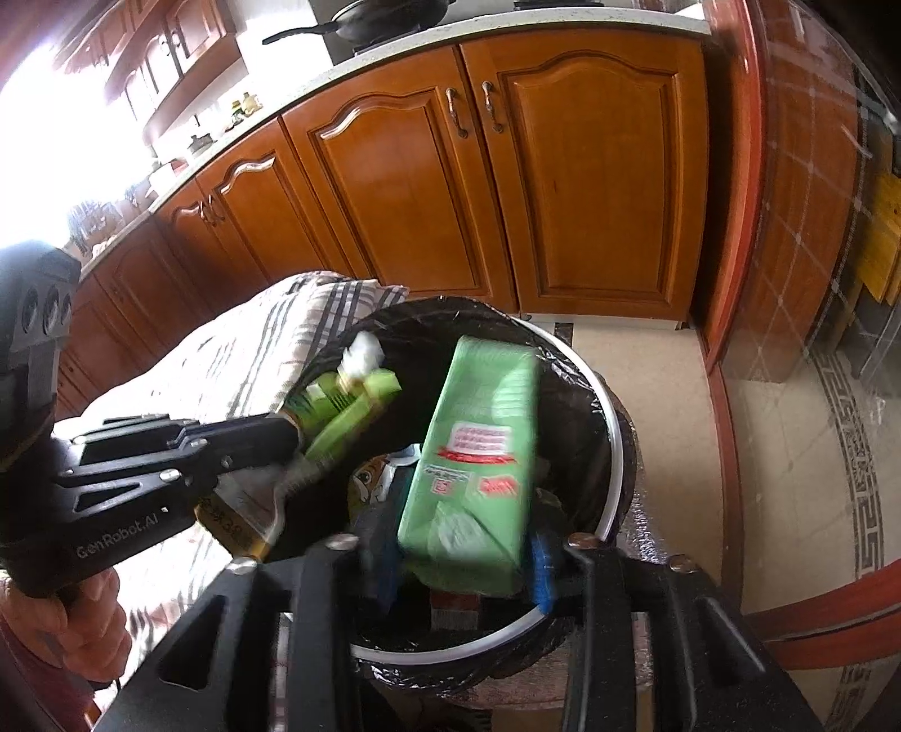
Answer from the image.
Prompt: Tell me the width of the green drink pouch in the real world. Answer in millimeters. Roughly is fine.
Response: 31 mm

